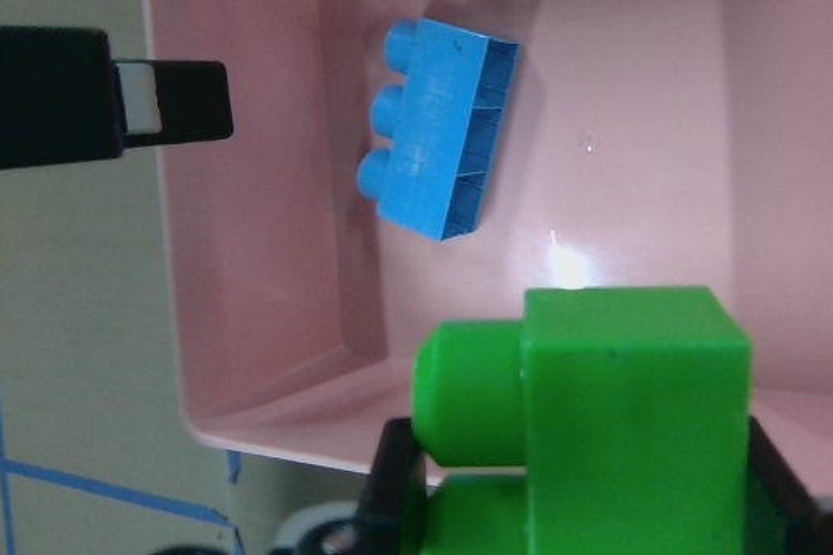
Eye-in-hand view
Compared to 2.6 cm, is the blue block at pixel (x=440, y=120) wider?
yes

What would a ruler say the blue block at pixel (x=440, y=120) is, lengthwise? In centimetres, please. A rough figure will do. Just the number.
9

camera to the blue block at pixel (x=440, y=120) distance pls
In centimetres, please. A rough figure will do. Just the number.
34

